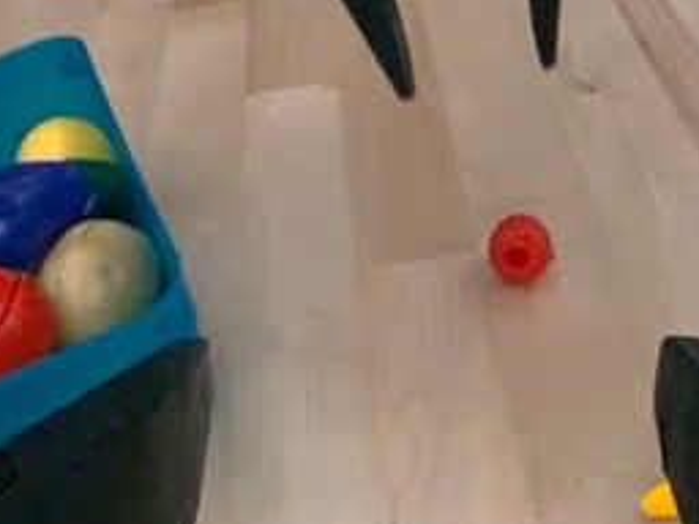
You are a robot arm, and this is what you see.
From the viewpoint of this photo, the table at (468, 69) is 41.2 centimetres away.
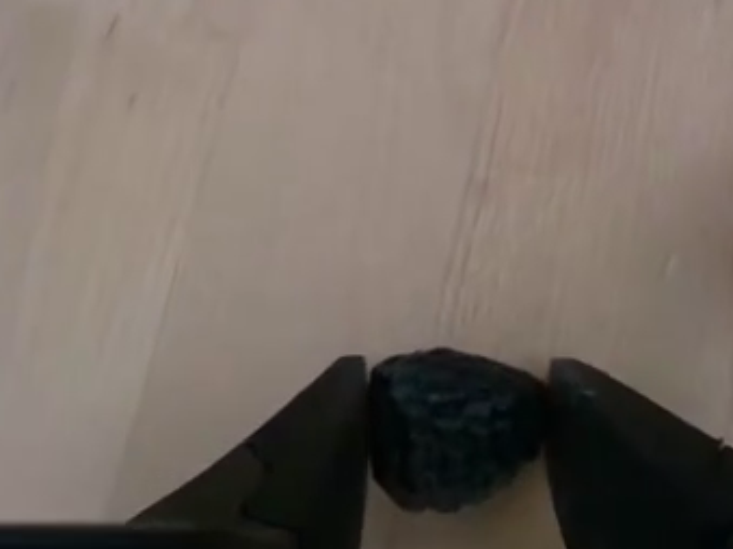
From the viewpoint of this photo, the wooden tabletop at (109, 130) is 11.7 centimetres away.
